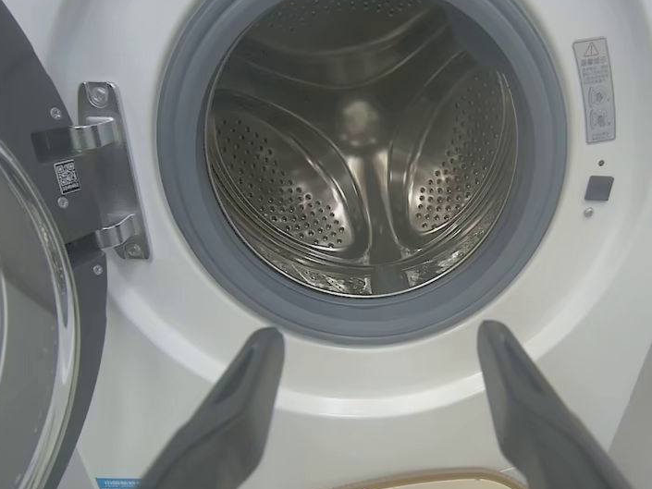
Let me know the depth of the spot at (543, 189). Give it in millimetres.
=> Approximately 365 millimetres.
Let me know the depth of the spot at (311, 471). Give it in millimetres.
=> Approximately 497 millimetres.
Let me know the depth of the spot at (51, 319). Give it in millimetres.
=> Approximately 302 millimetres.
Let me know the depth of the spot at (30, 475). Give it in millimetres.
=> Approximately 306 millimetres.
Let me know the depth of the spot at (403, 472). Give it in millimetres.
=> Approximately 497 millimetres.
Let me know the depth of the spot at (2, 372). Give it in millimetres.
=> Approximately 295 millimetres.
